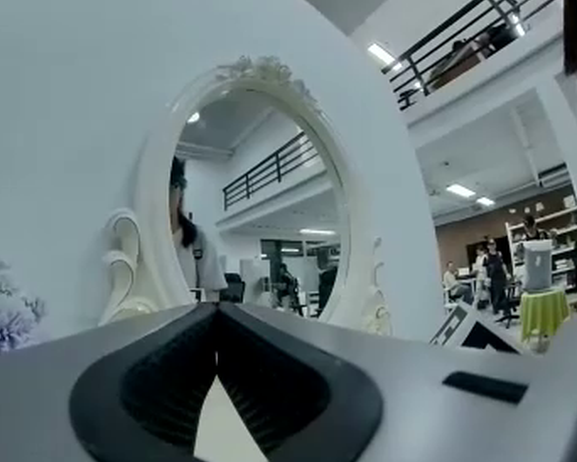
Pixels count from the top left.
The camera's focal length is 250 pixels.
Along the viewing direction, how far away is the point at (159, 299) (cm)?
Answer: 33.1cm
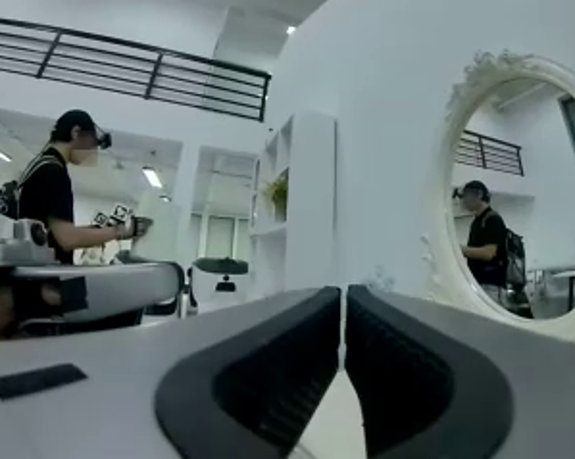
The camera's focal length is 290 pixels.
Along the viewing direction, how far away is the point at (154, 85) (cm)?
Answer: 329.0cm
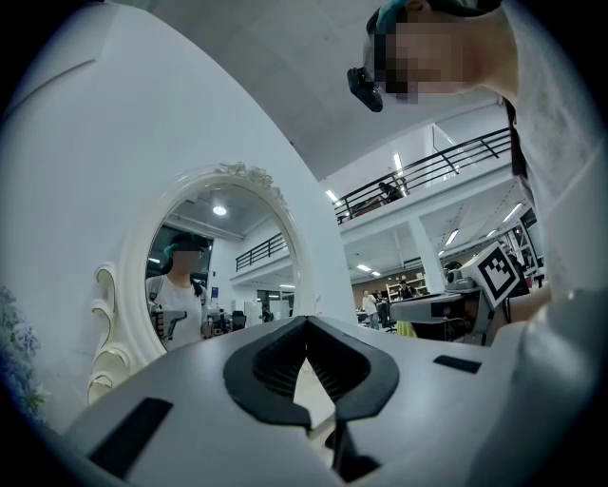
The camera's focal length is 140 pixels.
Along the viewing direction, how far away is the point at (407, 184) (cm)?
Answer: 295.8cm
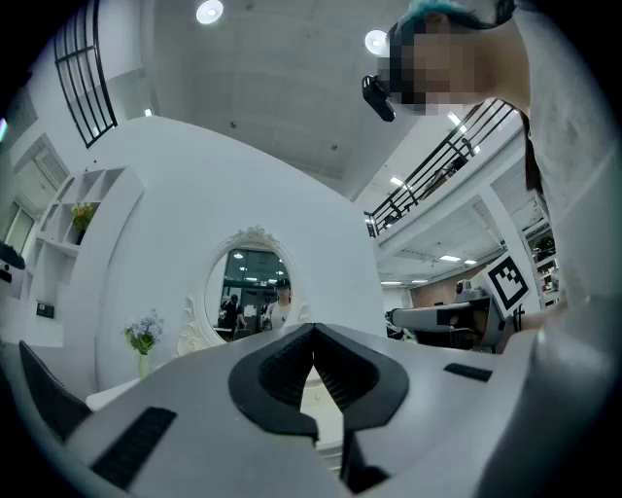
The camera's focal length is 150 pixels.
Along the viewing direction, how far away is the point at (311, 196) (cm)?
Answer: 116.2cm
